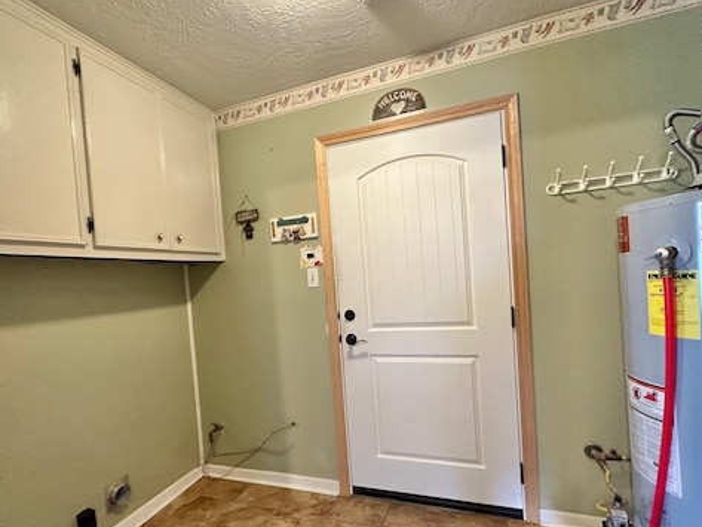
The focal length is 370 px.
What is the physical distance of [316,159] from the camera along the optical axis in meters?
2.14

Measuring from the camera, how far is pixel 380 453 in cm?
202

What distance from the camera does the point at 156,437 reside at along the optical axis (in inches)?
77.9

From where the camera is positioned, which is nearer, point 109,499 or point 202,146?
point 109,499

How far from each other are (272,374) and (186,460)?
800mm

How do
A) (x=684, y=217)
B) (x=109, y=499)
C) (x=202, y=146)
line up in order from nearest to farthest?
1. (x=684, y=217)
2. (x=109, y=499)
3. (x=202, y=146)

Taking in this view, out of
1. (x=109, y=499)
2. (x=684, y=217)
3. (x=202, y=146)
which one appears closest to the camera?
(x=684, y=217)

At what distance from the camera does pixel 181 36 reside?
164 cm

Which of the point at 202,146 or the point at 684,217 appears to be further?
the point at 202,146

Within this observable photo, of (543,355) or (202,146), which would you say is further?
(202,146)

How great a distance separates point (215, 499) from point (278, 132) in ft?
7.29

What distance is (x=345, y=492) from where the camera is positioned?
2.04 m

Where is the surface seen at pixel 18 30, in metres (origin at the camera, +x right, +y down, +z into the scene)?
(-1.20, -0.83, 1.29)

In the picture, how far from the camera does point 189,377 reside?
228 centimetres

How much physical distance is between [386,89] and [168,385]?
2114 mm

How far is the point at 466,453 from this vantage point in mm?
1885

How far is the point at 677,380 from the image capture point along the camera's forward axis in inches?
43.6

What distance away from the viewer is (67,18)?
1450mm

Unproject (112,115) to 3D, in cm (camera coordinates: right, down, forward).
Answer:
(-109, -66, 163)

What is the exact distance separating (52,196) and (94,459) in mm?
1249

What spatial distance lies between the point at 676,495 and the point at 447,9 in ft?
6.32

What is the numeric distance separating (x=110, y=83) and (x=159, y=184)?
469 millimetres

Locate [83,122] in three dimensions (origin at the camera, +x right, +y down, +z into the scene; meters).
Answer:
(-1.12, -0.58, 1.49)
